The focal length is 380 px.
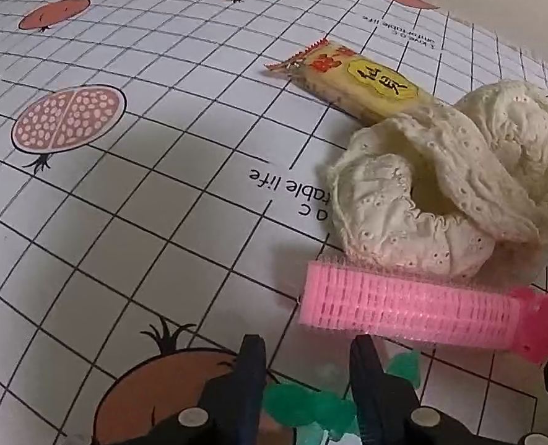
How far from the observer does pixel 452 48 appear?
28.3 centimetres

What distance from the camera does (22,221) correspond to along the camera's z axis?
0.492ft

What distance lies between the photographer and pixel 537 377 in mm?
129

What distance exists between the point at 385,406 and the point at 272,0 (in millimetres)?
319

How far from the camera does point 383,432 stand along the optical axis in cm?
6.9

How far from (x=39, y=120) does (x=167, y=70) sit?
0.084 m

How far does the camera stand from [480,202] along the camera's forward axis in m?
0.124

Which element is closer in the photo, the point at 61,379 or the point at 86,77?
the point at 61,379

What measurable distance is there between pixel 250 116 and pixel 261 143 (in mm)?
22

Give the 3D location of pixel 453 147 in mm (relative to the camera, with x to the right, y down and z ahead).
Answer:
(65, -29, 127)

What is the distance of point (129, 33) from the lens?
0.800ft

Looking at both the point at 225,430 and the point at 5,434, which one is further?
the point at 5,434

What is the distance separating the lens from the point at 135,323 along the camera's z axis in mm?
131

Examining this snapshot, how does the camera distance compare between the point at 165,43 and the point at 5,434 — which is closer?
the point at 5,434

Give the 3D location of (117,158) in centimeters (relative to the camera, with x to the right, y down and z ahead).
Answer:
(-7.7, -3.2, 17.4)

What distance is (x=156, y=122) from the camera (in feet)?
0.624

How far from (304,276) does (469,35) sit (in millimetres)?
319

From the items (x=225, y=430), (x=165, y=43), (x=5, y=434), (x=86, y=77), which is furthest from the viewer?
(x=165, y=43)

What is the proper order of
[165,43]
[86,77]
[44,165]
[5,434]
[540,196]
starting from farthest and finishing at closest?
[165,43], [86,77], [44,165], [540,196], [5,434]

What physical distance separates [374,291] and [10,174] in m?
0.184

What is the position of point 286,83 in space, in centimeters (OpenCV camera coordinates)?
(0.6, -8.3, 21.8)

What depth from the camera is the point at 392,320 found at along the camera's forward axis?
0.382ft
